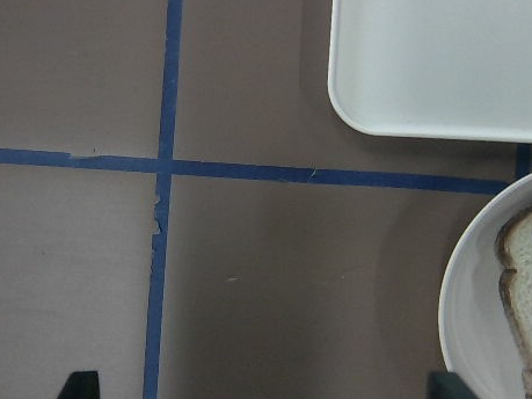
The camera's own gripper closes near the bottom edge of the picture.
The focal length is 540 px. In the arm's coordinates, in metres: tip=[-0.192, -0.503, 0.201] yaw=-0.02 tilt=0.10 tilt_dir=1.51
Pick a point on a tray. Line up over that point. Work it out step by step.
Tray: at (458, 30)
Where the gripper would land: (237, 272)
Error right in the picture ≈ 0.148 m
Error up in the picture ≈ 0.158 m
Picture right, in the arm's axes = (cos(yaw), sin(yaw)) = (cos(-0.02), sin(-0.02)) = (1.000, -0.020)
Picture up, in the arm's axes = (-sin(yaw), cos(yaw)) = (0.020, 1.000)
Move = error right * picture right + error up * picture up = 0.148 * (1.000, -0.020) + 0.158 * (0.020, 1.000) = (0.151, 0.155) m
Target = tip + move = (-0.192, -0.503) + (0.151, 0.155) = (-0.041, -0.348) m
Distance to move = sqrt(0.151^2 + 0.155^2) = 0.216 m
Already lined up (within 0.02 m)? 0.216 >= 0.02, so no
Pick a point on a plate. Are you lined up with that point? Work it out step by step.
Plate: at (478, 346)
Where the gripper would land: (237, 272)
Error right in the picture ≈ 0.160 m
Error up in the picture ≈ -0.052 m
Picture right, in the arm's axes = (cos(yaw), sin(yaw)) = (cos(-0.02), sin(-0.02)) = (1.000, -0.020)
Picture up, in the arm's axes = (-sin(yaw), cos(yaw)) = (0.020, 1.000)
Move = error right * picture right + error up * picture up = 0.160 * (1.000, -0.020) + (-0.052) * (0.020, 1.000) = (0.159, -0.055) m
Target = tip + move = (-0.192, -0.503) + (0.159, -0.055) = (-0.033, -0.558) m
Distance to move = sqrt(0.159^2 + (-0.055)^2) = 0.168 m
Lined up (within 0.02 m)? 0.168 >= 0.02, so no
